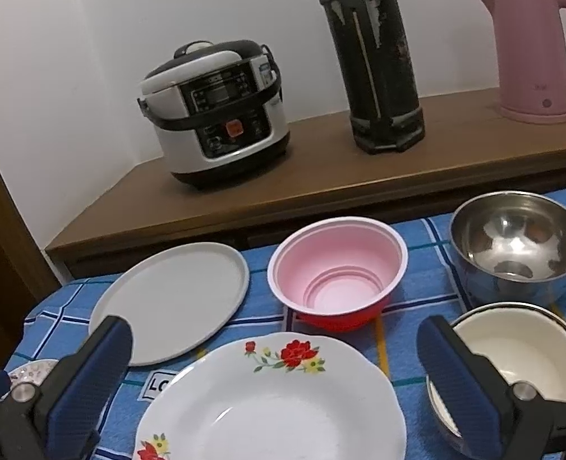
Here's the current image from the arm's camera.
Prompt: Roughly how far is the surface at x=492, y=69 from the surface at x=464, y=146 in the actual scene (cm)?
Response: 42.1 centimeters

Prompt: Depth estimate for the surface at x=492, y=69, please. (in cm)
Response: 64.2 centimeters

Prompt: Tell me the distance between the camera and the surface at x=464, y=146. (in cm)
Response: 42.4 centimeters

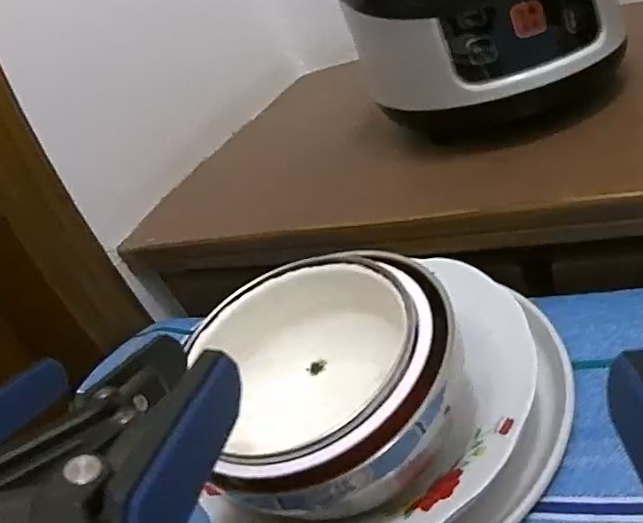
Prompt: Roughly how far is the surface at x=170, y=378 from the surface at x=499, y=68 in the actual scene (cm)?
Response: 26.4 centimeters

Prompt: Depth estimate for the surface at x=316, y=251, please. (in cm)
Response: 37.7 centimeters

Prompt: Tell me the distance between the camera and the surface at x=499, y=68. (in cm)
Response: 31.2 centimeters

